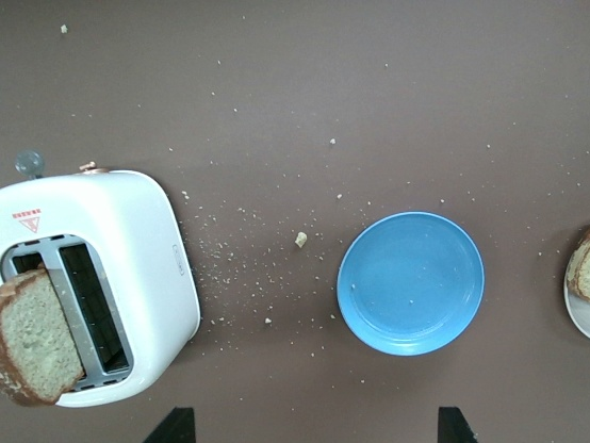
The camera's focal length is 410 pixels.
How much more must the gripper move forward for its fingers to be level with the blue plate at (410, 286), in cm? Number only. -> 40.2
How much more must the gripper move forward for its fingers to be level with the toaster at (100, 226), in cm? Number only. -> 20.9
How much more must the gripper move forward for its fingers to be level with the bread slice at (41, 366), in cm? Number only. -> 17.6
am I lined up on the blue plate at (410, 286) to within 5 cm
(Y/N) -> N
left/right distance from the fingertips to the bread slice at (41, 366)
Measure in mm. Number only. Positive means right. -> -245
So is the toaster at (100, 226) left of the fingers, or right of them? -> left
